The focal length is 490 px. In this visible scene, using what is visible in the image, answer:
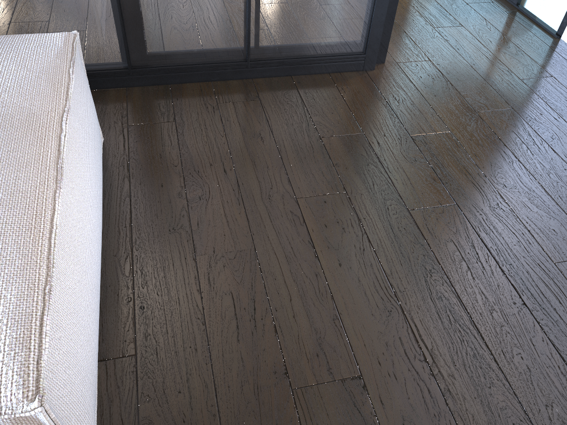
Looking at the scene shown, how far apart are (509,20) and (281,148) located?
152 centimetres

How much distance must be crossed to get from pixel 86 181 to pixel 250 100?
83 cm

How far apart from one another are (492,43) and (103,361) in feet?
6.63

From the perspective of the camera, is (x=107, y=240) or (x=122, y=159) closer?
(x=107, y=240)

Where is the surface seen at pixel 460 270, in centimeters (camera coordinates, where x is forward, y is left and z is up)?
(124, -45, -14)

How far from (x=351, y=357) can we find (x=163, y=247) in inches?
20.9

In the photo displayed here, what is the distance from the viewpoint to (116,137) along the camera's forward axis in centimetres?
153

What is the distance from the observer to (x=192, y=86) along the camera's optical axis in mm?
1764

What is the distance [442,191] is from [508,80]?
2.58ft

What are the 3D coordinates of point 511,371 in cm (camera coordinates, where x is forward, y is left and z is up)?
(105, -49, -33)

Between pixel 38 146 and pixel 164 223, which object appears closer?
pixel 38 146

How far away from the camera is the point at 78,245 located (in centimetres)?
88

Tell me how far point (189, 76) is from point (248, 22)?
0.93 feet

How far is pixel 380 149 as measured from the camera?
61.8 inches

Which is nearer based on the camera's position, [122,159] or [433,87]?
[122,159]

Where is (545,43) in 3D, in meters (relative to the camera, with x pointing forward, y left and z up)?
(2.19, -1.17, 0.77)

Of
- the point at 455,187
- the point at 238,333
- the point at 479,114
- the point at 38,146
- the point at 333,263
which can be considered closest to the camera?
the point at 38,146

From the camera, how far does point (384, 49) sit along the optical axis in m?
1.92

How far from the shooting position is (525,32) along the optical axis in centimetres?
225

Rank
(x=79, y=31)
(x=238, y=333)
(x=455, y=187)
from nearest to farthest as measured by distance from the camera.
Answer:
(x=238, y=333) → (x=455, y=187) → (x=79, y=31)

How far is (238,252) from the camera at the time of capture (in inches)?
48.6

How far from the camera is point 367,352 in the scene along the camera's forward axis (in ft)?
3.48

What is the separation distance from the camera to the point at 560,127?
1.72 m
